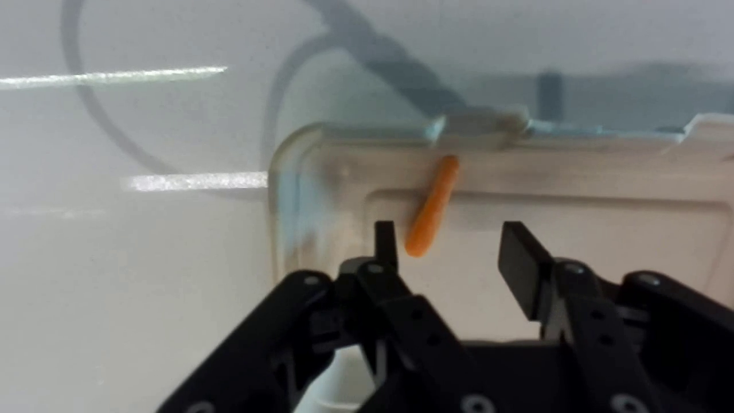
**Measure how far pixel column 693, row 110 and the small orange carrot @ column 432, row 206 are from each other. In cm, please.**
10.8 centimetres

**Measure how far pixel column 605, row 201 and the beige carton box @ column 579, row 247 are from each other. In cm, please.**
2.3 centimetres

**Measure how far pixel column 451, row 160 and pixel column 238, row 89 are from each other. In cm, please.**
8.9 centimetres

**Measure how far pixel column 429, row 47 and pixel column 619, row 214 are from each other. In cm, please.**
10.9 centimetres

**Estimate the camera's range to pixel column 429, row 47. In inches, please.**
Its depth is about 6.2 inches.

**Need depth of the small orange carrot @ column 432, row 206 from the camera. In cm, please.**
Approximately 17.6 centimetres.

